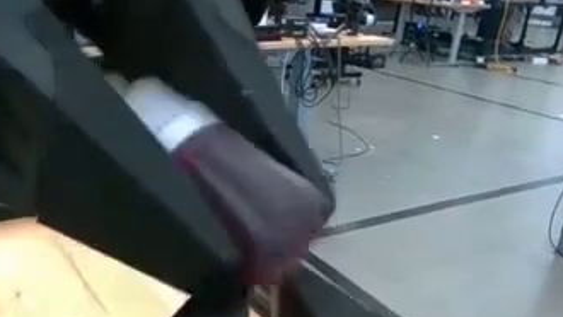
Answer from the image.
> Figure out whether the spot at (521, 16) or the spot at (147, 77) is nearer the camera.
spot at (147, 77)
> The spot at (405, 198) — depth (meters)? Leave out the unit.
2.98
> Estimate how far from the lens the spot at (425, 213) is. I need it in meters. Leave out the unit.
2.82
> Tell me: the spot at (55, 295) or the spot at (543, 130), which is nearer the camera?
spot at (55, 295)
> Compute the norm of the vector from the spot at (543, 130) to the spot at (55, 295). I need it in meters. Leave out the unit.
4.60
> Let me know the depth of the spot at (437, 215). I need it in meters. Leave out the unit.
2.84
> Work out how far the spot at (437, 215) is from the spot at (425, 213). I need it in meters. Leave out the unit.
0.06
